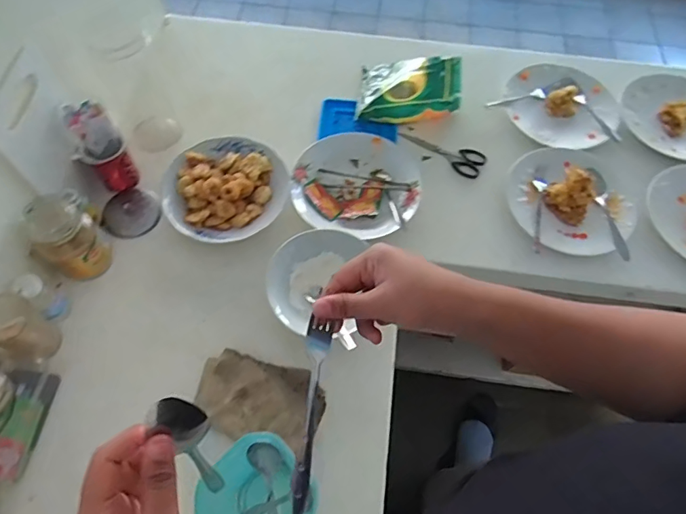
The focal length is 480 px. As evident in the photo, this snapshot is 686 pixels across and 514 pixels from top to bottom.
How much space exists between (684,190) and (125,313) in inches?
35.89

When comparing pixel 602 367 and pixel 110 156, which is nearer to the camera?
pixel 602 367

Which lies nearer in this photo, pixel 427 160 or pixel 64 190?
pixel 64 190

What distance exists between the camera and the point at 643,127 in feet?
2.870

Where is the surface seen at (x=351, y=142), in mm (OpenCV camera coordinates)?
(14, -194, 817)

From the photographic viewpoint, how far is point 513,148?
85.6 cm

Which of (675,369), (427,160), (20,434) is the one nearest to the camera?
(675,369)

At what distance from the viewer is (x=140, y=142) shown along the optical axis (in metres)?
0.848

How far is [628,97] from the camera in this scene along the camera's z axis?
3.017ft

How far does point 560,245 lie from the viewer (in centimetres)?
76.0

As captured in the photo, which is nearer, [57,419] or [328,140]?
[57,419]

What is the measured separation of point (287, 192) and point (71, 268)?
1.112 feet

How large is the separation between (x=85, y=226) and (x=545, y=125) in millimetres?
780

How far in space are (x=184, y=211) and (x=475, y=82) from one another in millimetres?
567

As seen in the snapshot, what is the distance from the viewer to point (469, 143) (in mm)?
868

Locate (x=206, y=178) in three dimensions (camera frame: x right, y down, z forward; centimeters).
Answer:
(-21.6, -12.4, 76.3)

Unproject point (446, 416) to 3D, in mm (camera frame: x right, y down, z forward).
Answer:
(283, 440, 1338)

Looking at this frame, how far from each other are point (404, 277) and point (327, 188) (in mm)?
444

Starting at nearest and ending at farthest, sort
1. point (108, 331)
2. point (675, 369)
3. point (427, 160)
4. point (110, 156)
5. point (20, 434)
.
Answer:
point (675, 369) < point (20, 434) < point (108, 331) < point (110, 156) < point (427, 160)

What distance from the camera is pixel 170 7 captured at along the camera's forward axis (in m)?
2.322

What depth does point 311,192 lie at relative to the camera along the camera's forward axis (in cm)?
77.8

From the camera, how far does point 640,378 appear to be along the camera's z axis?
1.180 ft

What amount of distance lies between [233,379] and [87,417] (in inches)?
7.74
